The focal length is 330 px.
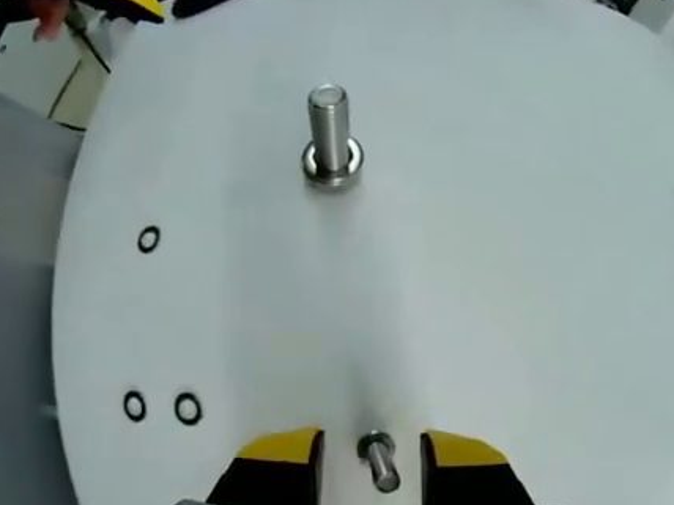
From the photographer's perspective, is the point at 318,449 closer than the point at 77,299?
Yes

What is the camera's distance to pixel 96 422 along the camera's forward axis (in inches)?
5.98

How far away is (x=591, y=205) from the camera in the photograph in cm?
19.2

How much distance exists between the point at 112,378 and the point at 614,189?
386 millimetres

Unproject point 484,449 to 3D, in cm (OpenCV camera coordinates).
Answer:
(4.2, 5.6, 7.7)

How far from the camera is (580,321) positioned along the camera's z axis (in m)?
0.162

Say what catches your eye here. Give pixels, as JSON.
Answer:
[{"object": "small silver upright bolt", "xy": [378, 461]}]

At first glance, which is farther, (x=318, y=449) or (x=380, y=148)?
(x=380, y=148)

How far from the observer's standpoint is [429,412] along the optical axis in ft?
0.494

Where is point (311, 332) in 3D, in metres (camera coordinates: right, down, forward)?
(-0.014, 0.041, 0.169)

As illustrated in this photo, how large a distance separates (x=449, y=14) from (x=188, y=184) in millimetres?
314

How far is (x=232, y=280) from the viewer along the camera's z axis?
0.181 metres

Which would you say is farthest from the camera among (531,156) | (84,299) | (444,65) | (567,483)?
(444,65)

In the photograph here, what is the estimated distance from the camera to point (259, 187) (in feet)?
0.665

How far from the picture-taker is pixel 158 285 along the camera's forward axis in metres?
0.183

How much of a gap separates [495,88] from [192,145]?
242mm

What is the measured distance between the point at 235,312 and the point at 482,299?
13.6 centimetres

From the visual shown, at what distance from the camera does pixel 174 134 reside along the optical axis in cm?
22.7
